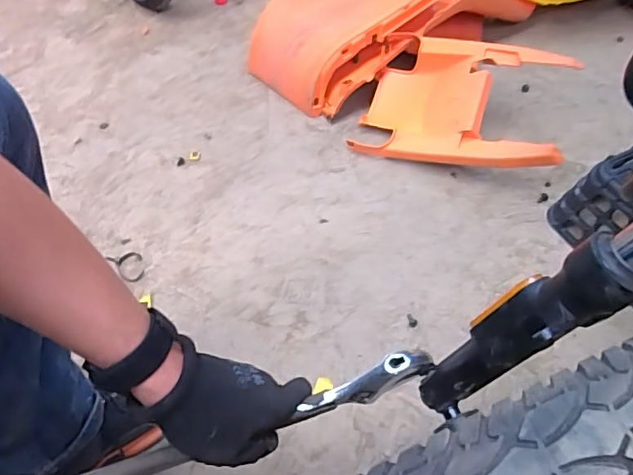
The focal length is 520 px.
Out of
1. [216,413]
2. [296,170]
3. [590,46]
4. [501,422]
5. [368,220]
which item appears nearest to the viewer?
[501,422]

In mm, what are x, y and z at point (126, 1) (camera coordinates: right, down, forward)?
(-495, -617, 1374)

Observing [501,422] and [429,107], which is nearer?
[501,422]

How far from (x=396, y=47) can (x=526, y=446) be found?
0.904 metres

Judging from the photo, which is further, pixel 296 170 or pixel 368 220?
pixel 296 170

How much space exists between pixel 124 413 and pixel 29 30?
3.516 ft

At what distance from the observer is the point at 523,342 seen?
0.340 m

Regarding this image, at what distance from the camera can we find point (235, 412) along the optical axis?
14.89 inches

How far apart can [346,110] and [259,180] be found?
235 mm

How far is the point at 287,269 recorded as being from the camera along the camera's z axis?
0.792 m

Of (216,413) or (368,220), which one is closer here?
(216,413)

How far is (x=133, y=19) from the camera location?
1.335 meters

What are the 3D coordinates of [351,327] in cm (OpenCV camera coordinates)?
(4.9, 12.4, 71.4)

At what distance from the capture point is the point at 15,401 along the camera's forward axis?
460 millimetres

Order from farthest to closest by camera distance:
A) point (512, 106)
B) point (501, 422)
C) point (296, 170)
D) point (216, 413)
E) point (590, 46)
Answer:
point (590, 46)
point (512, 106)
point (296, 170)
point (216, 413)
point (501, 422)

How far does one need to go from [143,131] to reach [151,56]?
26.5 cm

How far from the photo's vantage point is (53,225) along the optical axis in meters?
0.306

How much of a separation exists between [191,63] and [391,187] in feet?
1.980

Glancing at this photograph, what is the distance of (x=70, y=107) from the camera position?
1067mm

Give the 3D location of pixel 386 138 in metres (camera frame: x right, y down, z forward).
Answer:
(0.131, -0.183, 0.950)

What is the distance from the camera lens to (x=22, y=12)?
4.291 ft

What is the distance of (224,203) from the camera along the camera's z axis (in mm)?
898

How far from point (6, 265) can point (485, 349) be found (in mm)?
308
